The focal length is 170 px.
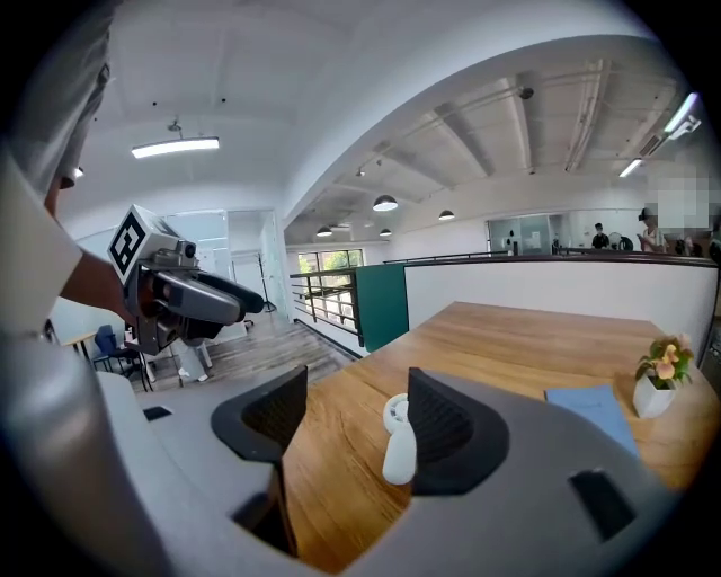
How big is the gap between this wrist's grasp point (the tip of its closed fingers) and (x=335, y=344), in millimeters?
2275

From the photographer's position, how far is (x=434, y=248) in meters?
6.197

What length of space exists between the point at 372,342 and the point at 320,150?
237.5cm

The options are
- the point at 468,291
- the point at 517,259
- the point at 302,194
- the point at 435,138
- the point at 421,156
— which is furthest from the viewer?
the point at 421,156

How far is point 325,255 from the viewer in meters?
5.715

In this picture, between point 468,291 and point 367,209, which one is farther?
point 367,209

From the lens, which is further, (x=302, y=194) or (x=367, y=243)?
(x=367, y=243)

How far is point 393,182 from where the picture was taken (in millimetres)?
4653

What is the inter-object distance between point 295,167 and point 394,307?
2922 mm

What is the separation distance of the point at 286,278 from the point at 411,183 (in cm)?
460.5

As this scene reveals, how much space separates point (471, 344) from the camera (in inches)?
17.55

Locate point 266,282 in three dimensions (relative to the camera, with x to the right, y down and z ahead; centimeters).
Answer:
(-293.2, -8.7, 480.1)

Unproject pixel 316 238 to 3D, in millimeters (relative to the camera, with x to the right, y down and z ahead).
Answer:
(-1672, -1696, 5915)

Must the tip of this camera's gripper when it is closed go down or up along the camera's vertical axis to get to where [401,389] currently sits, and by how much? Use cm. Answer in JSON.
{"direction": "down", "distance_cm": 17.1}

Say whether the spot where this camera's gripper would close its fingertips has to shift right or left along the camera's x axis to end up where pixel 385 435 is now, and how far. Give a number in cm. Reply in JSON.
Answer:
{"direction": "right", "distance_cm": 4.6}

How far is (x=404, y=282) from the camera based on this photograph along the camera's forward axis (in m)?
1.139

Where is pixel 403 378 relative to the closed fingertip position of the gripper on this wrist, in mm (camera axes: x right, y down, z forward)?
(104, 164, 255)

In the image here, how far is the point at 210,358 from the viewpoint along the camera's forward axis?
190.1 centimetres

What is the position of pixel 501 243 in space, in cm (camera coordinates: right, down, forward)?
(478.6, -141.2, 478.0)

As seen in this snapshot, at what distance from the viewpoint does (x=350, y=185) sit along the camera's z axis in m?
4.555

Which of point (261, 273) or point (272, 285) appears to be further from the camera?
point (261, 273)

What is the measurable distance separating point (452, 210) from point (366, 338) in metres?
6.071

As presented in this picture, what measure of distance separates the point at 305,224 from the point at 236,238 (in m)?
2.388

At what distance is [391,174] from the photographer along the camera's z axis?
4239 mm

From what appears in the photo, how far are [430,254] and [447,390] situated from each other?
685.0cm

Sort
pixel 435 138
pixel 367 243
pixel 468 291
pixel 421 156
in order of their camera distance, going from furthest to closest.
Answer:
pixel 367 243 → pixel 421 156 → pixel 435 138 → pixel 468 291

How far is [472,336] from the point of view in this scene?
48.8cm
